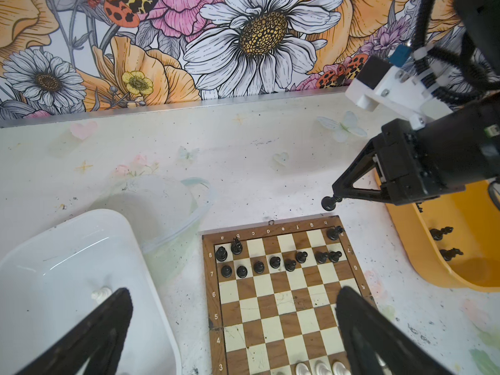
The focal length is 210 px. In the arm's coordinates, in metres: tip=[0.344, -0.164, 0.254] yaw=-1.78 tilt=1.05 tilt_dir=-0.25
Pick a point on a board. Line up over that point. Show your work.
Board: pixel (267, 311)
Going straight down, the gripper lands at: (222, 321)
Gap right in the picture ≈ 0.061 m
Gap up in the picture ≈ 0.010 m
Picture right, in the arm's axes = (cos(yaw), sin(yaw)) = (cos(-1.78), sin(-1.78)) = (-0.208, -0.978)
Picture up, in the arm's axes = (-sin(yaw), cos(yaw)) = (0.978, -0.208)
Move = gap right · picture right + gap up · picture up = 0.061 · (-0.208, -0.978) + 0.010 · (0.978, -0.208) = (-0.003, -0.062) m
Target = tip + move = (0.344, -0.164) + (-0.003, -0.062) = (0.341, -0.226) m
Distance to move = √((-0.003)² + (-0.062)²) = 0.062 m
Lined up before moving (within 0.02 m)? 0.062 ≥ 0.02, so no
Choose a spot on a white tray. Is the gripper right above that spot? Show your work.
White tray: pixel (56, 259)
Going straight down, the gripper lands at: (222, 321)
Gap right in the picture ≈ -0.242 m
Gap up in the picture ≈ 0.073 m
Picture right, in the arm's axes = (cos(yaw), sin(yaw)) = (cos(-1.78), sin(-1.78)) = (-0.208, -0.978)
Picture up, in the arm's axes = (-sin(yaw), cos(yaw)) = (0.978, -0.208)
Move = gap right · picture right + gap up · picture up = -0.242 · (-0.208, -0.978) + 0.073 · (0.978, -0.208) = (0.122, 0.221) m
Target = tip + move = (0.344, -0.164) + (0.122, 0.221) = (0.466, 0.057) m
Distance to move = √(0.122² + 0.221²) = 0.252 m
Lined up (within 0.02 m)? 0.252 ≥ 0.02, so no
